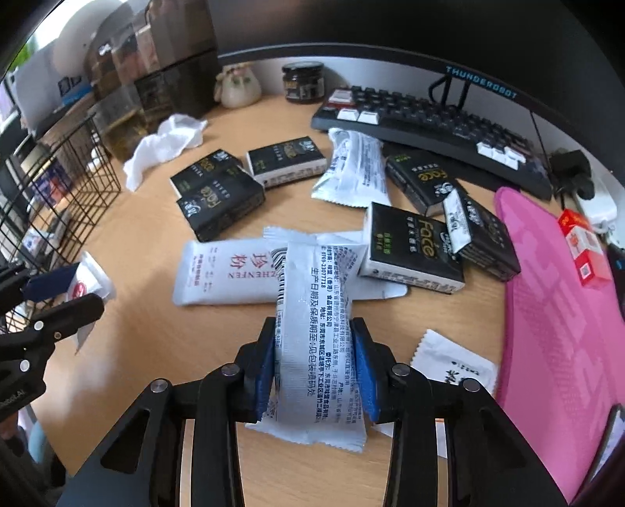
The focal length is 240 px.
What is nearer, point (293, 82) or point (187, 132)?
point (187, 132)

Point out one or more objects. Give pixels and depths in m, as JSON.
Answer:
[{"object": "printed white snack packet", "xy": [313, 332], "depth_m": 0.100}]

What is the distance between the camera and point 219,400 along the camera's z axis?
6.1 cm

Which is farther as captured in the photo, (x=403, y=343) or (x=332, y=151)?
(x=332, y=151)

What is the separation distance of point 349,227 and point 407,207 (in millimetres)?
54

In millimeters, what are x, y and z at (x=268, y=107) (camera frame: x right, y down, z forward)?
(-66, -242, 318)

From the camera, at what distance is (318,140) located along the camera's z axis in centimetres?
24.6

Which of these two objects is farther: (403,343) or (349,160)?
(349,160)

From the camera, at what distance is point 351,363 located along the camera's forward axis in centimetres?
9.6

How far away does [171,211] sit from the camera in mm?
202

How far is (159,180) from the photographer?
0.236m

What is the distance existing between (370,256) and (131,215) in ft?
0.815

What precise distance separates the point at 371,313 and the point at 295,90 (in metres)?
0.337

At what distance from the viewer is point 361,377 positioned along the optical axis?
8.7 centimetres

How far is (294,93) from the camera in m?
0.302

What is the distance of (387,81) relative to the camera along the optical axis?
28.0 cm

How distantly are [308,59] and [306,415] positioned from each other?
1.452 ft

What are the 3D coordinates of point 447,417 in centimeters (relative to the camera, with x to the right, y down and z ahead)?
(4.7, 5.4, 6.1)
